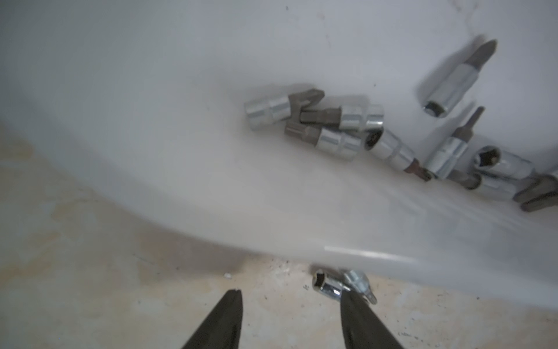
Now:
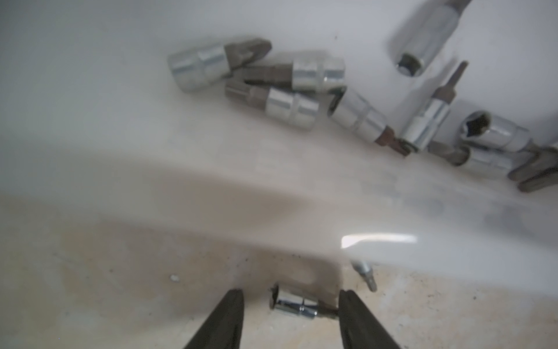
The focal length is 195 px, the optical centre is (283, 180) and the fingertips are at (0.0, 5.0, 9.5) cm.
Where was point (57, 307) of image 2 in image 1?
[131, 296]
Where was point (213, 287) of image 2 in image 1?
[258, 283]
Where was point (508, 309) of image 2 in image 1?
[506, 308]
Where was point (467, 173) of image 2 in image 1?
[479, 195]
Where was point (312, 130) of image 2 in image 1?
[352, 160]
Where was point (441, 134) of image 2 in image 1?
[458, 164]
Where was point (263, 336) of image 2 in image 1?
[297, 325]
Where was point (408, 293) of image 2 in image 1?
[420, 292]
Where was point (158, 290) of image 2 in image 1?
[213, 285]
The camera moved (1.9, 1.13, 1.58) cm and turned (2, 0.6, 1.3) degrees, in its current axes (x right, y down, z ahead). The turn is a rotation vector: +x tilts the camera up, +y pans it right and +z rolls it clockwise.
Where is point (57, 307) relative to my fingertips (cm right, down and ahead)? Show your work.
In image 1: (131, 296)
Lens distortion: small
Without the rotation = (131, 296) rotated by (-2, -0.6, -1.3) degrees = (127, 310)
Disparity in x = 127 - 57 = 70 px
Pixels from centre = 127 - 283 = -156 px
Depth = (focal length * move right - pixels from centre * move ahead) / disparity = (195 * 1.9 - (-156) * 1.58) / 70 = (370.5 - (-246.48)) / 70 = 616.98 / 70 = 8.8 cm
Right of the camera ≈ -10.3 cm
Down from the camera ≈ 5.3 cm
Offset = (right, down, depth) - fingertips = (-10.3, 5.3, 8.8) - (0.0, 5.0, 9.5) = (-10.3, 0.3, -0.7) cm
Would closing now pinch that exact spot? no
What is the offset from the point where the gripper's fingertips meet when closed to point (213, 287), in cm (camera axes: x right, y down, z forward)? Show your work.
In image 1: (258, 283)
Lens distortion: small
Without the rotation = (258, 283) rotated by (-2, -0.6, -1.3) degrees = (258, 293)
Disparity in x = 258 - 213 = 45 px
Pixels from centre = 258 - 283 = -25 px
Depth = (focal length * move right - pixels from centre * move ahead) / disparity = (195 * 1.9 - (-25) * 1.58) / 45 = (370.5 - (-39.5)) / 45 = 410 / 45 = 9.1 cm
Right of the camera ≈ -3.3 cm
Down from the camera ≈ 4.7 cm
Offset = (right, down, depth) - fingertips = (-3.3, 4.7, 9.1) - (0.0, 5.0, 9.5) = (-3.3, -0.3, -0.4) cm
Would closing now pinch that exact spot? maybe
